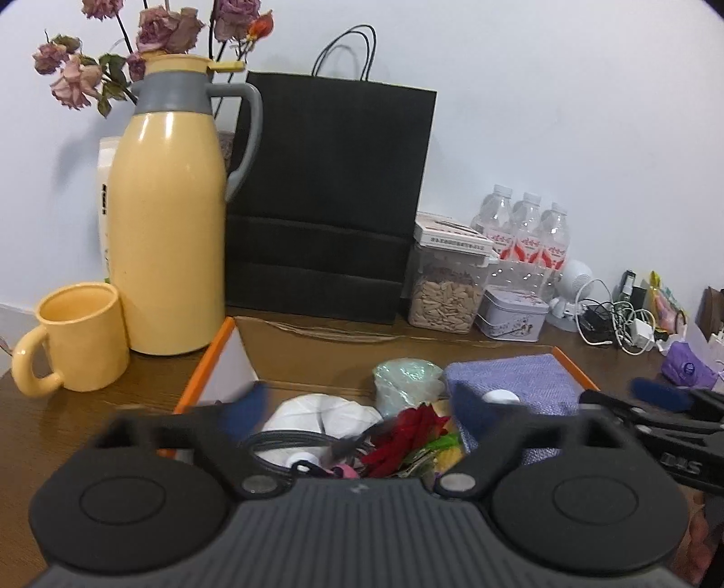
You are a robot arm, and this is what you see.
[request] Which object, point (354, 256) or point (592, 303), has more distance to the camera?
[reply] Point (592, 303).
[request] Report the depth difference of point (429, 326) with respect to point (192, 80). (Unit: centimeters) A rough figure will do. Don't use digits.
[reply] Twenty-three centimetres.
[request] Say the depth of point (285, 246). (Unit: centimeters) A rough figure will do. Don't use digits.
[reply] Forty-four centimetres.
[request] From where this photo was taken, how far away is point (416, 230) (centimeters)? A rough figure will do. Don't use digits.
[reply] Forty-three centimetres.
[request] distance from point (429, 326) to point (416, 230) (centimeters)? A rough figure will do. Don't use digits.
[reply] Fourteen centimetres.
[request] How far does the camera sit from point (345, 281) (centimeters)? A rough figure will do. Don't use digits.
[reply] Forty-six centimetres.
